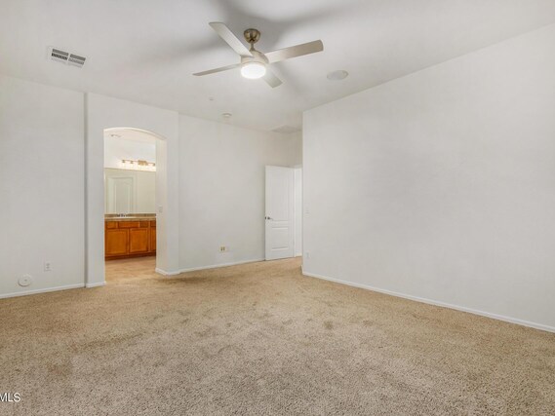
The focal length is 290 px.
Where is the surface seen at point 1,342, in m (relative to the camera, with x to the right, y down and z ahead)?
(-2.35, 1.14, 2.37)

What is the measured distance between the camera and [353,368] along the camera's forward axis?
6.93 ft

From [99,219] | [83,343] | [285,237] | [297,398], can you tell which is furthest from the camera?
[285,237]

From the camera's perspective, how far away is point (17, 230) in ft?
12.1

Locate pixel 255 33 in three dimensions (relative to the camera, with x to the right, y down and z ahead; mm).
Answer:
(-216, -1652, 2751)

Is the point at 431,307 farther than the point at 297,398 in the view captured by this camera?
Yes

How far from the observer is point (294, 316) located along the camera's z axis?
3132 millimetres

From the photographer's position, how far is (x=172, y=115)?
502cm

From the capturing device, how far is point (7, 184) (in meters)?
3.61

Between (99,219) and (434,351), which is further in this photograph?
(99,219)

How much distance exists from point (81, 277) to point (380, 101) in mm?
4995

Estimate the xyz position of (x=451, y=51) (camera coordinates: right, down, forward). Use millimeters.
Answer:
(1887, -1712, 3269)

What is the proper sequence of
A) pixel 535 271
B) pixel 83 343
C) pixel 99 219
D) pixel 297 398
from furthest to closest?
pixel 99 219, pixel 535 271, pixel 83 343, pixel 297 398

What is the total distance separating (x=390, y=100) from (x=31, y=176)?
4.95 meters

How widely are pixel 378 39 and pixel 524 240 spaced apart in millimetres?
2469

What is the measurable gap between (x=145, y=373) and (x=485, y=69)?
4.27 meters

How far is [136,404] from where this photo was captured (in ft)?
5.43

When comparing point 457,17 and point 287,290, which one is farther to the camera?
point 287,290

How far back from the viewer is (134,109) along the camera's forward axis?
15.0 ft

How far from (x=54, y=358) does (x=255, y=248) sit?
4.33 metres

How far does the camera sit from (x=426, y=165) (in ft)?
12.1

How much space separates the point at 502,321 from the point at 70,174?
561 centimetres

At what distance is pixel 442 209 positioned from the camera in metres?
3.54
